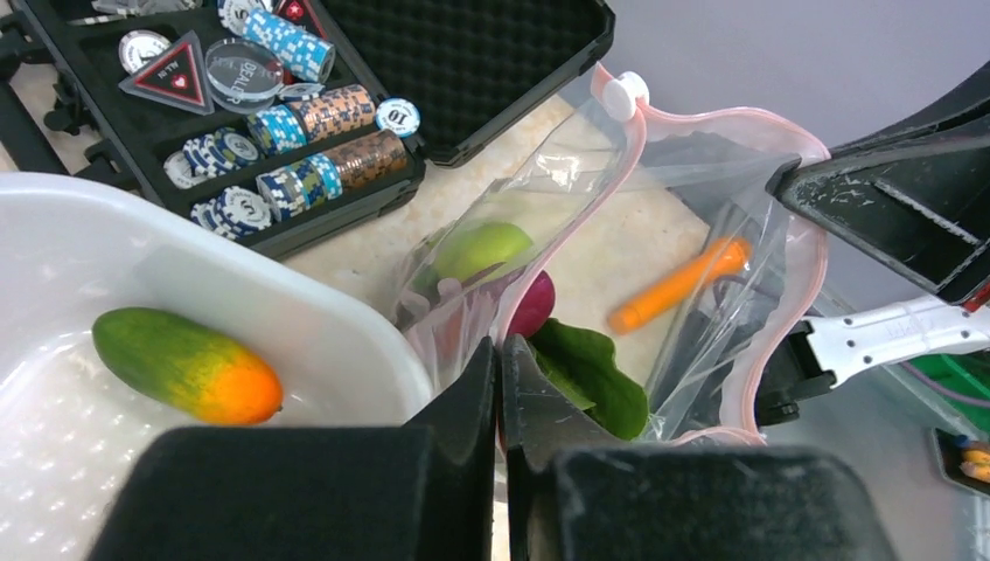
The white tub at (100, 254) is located 0.277 metres from the end effector's fingertips.
